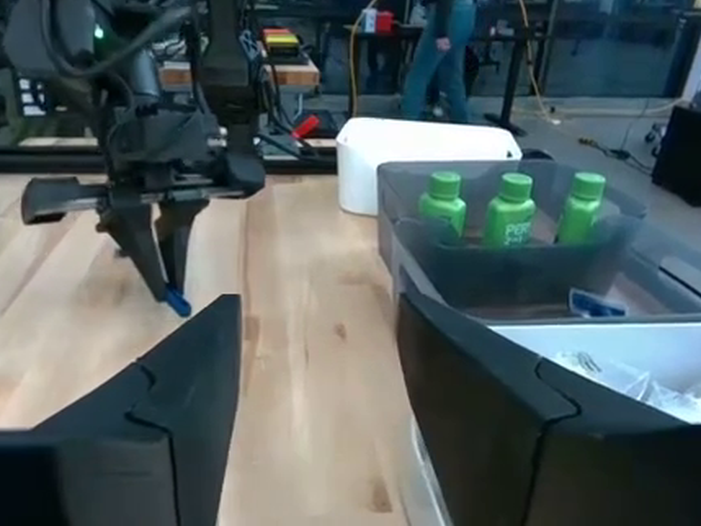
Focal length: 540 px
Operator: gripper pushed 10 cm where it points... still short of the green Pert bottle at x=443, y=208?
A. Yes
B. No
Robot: A.
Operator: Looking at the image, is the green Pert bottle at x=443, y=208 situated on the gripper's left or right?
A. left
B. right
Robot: B.
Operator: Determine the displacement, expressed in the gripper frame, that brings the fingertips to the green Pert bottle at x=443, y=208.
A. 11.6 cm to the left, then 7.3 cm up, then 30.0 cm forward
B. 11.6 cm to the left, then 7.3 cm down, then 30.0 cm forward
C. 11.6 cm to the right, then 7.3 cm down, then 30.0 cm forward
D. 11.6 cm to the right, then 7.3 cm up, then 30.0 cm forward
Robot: C.
